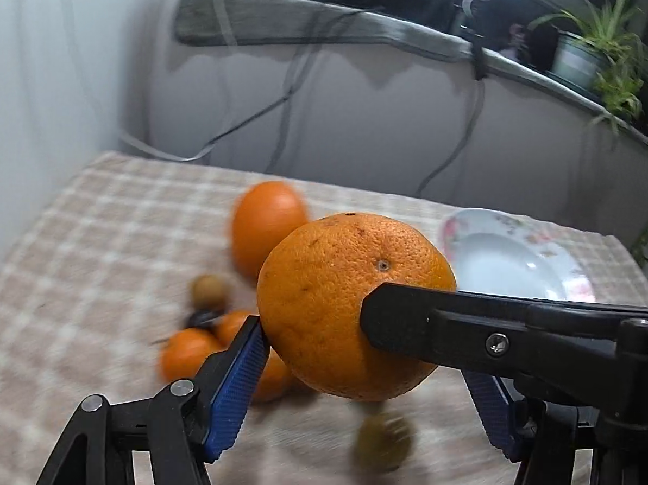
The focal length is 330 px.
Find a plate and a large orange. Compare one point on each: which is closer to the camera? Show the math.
Plate: pixel (497, 253), depth ~ 32.9 cm
Large orange: pixel (315, 280), depth ~ 10.0 cm
Depths: 10.0 < 32.9
Closer to the camera: large orange
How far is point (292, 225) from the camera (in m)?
0.227
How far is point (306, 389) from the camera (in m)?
0.183
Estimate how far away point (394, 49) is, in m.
0.421
